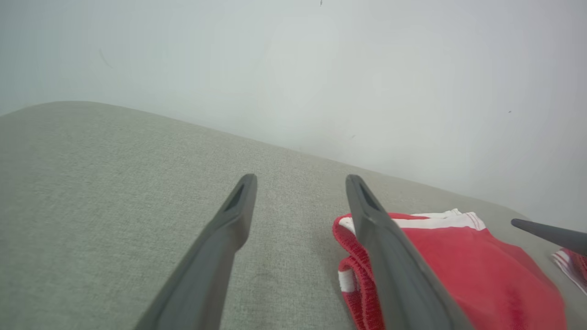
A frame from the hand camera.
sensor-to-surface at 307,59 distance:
47.4 cm
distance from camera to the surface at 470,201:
47.0 cm
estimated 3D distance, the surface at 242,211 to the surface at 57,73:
66.1 cm
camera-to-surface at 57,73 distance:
44.7 cm
